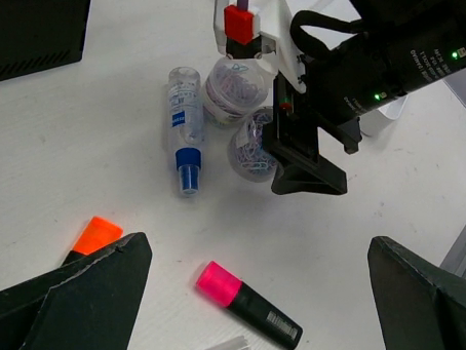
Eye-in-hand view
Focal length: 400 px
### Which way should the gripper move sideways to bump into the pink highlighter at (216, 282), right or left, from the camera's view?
Left

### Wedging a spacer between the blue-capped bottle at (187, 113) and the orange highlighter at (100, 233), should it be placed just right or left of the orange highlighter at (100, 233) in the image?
Right

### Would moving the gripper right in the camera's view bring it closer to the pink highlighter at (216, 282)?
No

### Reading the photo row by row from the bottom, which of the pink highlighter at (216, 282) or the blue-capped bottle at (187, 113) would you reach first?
The pink highlighter

